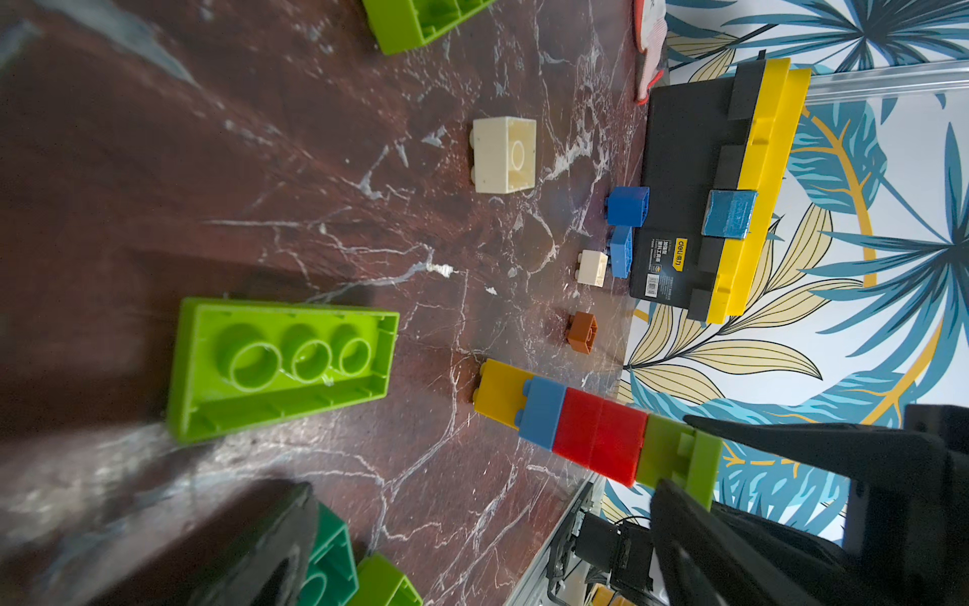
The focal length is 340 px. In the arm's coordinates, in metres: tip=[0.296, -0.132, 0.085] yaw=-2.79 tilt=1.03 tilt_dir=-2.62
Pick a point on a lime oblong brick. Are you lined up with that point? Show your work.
Lime oblong brick: at (283, 361)
Where the gripper would land if lowered vertically: (329, 412)
Error right in the image: about -0.016 m
Error up in the image: about 0.031 m
Image right, in the arm's axes = (cos(yaw), sin(yaw)) = (cos(-2.79), sin(-2.79)) = (-0.939, -0.344)
Image up, in the arm's axes = (-sin(yaw), cos(yaw)) = (0.344, -0.939)
Move = error right * image right + error up * image up = -0.016 * (-0.939, -0.344) + 0.031 * (0.344, -0.939) = (0.026, -0.024) m
Goal = tip + move = (0.296, -0.132) + (0.026, -0.024) = (0.322, -0.156) m
Length of the move = sqrt(0.026^2 + (-0.024)^2) = 0.035 m
Lined up (within 0.02 m)? 0.035 >= 0.02, so no
